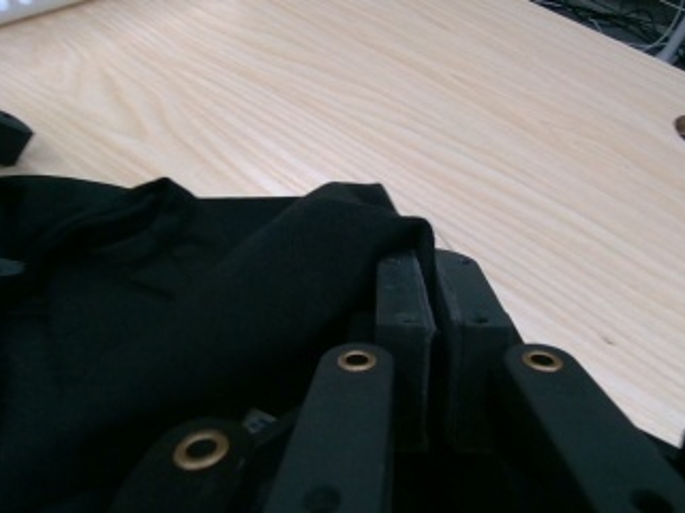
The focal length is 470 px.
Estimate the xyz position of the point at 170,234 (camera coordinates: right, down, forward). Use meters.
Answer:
(-0.072, -0.009, 0.202)

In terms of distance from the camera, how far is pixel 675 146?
0.302 meters

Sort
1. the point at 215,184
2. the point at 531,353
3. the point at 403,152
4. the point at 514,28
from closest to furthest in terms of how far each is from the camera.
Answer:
the point at 531,353 < the point at 215,184 < the point at 403,152 < the point at 514,28

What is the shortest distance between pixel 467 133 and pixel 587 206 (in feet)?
0.282

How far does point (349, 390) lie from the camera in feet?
0.212

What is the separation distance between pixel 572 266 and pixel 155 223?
201 millimetres

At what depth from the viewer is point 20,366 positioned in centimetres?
17.4

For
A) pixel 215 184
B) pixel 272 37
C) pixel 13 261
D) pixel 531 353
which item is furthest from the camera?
pixel 272 37

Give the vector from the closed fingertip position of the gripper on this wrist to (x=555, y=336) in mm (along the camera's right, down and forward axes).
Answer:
(79, 31, 95)

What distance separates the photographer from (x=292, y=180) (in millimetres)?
254

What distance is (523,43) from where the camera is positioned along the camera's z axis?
1.211 feet

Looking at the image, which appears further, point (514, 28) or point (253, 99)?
point (514, 28)

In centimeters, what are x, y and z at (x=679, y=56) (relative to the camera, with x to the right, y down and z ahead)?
(117.8, -70.1, 151.8)

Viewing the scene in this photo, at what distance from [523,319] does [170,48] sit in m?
0.283

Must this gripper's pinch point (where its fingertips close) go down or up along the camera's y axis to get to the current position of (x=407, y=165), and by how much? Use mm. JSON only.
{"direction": "up", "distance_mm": 59}

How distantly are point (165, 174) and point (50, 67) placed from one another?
12.2 cm

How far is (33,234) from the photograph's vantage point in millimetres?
195

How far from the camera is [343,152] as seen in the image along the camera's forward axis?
0.270 metres

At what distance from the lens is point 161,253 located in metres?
0.198

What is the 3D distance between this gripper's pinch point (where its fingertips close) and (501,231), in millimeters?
148

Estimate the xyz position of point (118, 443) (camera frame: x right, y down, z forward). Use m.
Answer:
(-0.063, 0.053, 0.138)

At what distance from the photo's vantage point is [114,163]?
9.98 inches

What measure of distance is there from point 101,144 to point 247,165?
79 millimetres

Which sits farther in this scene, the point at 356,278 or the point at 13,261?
the point at 13,261

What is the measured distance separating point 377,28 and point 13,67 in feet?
0.794

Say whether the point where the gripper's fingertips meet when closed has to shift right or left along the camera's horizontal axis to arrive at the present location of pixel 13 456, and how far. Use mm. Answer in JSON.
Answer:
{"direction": "left", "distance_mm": 109}

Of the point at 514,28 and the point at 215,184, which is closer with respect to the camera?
the point at 215,184
